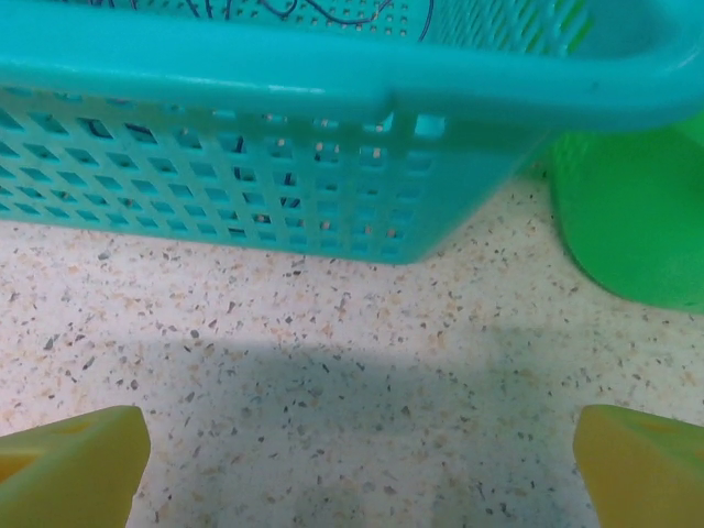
Operator: Project the fingertip-to-teal basket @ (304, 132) vector onto the approach axis: how long is it?
A: 7 centimeters B: 4 centimeters C: 1 centimeter D: 2 centimeters
Robot: D
Operator: Please state the horizontal and vertical adjustment that aligns the gripper's axis with the teal basket.
A: left by 1 centimeter and up by 6 centimeters B: left by 1 centimeter and down by 6 centimeters
Robot: A
